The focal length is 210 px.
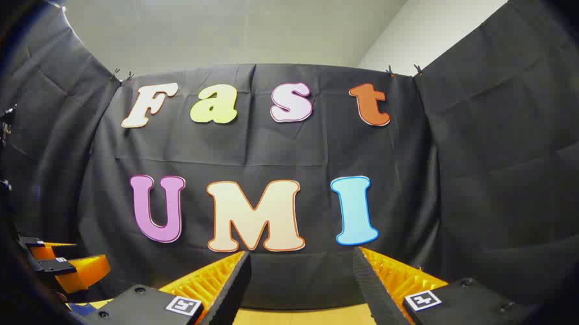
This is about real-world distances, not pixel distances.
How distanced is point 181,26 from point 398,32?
2.191 meters

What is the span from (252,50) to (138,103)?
170.8cm

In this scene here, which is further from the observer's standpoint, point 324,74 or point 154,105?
point 324,74

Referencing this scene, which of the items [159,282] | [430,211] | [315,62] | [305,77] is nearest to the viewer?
[159,282]

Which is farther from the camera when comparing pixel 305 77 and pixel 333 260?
pixel 305 77

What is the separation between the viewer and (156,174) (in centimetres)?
68.4

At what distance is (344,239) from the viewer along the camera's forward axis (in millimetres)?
703

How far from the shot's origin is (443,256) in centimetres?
71.6

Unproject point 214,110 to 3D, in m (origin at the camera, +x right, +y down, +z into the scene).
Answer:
(-0.327, -0.254, 0.829)

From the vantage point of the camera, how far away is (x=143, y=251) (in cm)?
57.8

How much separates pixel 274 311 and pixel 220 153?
2.486 feet

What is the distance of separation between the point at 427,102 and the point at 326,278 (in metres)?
1.161

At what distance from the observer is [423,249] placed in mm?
762

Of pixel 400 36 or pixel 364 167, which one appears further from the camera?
pixel 400 36

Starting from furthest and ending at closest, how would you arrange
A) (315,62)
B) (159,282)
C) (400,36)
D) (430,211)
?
(315,62)
(400,36)
(430,211)
(159,282)

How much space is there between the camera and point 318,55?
7.117 feet

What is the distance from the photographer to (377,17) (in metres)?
1.485

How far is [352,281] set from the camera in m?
0.662

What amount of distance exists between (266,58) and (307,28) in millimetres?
671

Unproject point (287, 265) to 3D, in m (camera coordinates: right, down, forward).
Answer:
(-0.011, 0.423, 0.656)

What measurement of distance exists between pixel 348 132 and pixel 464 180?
2.056 ft

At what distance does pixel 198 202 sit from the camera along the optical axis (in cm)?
67.3

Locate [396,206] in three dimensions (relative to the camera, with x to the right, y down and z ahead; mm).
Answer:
(452, 217, 775)
